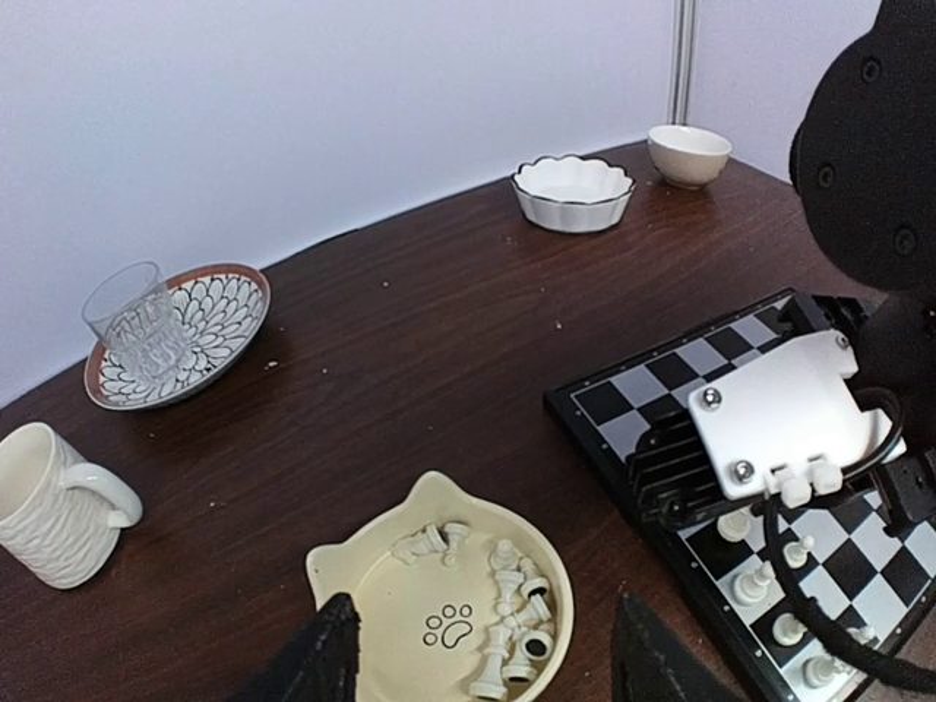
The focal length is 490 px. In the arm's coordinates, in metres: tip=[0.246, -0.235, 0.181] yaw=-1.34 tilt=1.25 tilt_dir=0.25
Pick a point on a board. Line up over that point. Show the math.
Board: at (869, 576)
Where the gripper would land: below the picture
Offset right in the picture ≈ 0.221 m
Offset up in the picture ≈ 0.040 m
Picture right, in the arm's axes = (cos(yaw), sin(yaw)) = (cos(-1.34), sin(-1.34)) = (0.229, -0.973)
Picture up, in the arm's axes = (-sin(yaw), cos(yaw)) = (0.973, 0.229)
Move = offset right · picture right + offset up · picture up = 0.221 · (0.229, -0.973) + 0.040 · (0.973, 0.229) = (0.090, -0.206) m
Goal = tip + move = (0.246, -0.235) + (0.090, -0.206) = (0.336, -0.441) m
Distance to move = √(0.090² + (-0.206)²) = 0.225 m
Already lined up (within 0.02 m)? 0.225 ≥ 0.02, so no
